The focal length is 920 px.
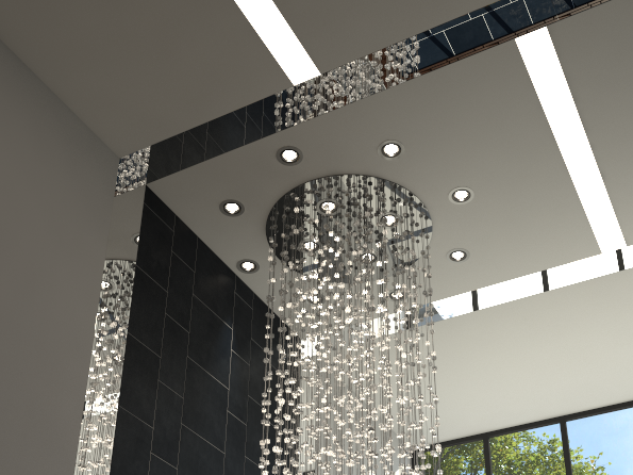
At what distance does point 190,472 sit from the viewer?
6.29 meters

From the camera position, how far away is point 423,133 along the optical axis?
6564mm

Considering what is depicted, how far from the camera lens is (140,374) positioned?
6.16m

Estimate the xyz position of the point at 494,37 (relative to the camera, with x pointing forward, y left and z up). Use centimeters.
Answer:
(595, -109, 118)

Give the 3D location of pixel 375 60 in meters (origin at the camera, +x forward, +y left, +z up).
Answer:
(6.09, -0.37, 1.07)

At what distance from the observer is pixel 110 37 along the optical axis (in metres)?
6.01

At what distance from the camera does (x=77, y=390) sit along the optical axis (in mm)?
5529

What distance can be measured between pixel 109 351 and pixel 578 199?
11.9 feet

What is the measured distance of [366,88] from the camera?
627cm

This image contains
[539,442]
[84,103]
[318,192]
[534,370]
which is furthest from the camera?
[539,442]

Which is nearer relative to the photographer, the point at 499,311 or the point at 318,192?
the point at 318,192

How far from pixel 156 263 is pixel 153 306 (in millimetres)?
362

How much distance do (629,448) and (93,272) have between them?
5881mm

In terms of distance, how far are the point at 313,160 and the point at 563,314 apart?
291 cm

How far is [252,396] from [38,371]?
96.1 inches

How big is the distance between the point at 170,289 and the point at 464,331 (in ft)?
9.68

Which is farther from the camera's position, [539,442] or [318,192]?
[539,442]

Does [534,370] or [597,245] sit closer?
[597,245]

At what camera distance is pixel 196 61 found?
6129 millimetres

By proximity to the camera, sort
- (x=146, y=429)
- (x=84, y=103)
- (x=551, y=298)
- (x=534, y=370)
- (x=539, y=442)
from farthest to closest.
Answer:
(x=539, y=442), (x=534, y=370), (x=551, y=298), (x=84, y=103), (x=146, y=429)

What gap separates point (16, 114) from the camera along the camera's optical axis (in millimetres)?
5922

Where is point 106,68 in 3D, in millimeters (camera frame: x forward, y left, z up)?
(6188, 1319, 1028)

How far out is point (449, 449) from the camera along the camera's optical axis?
10.1m
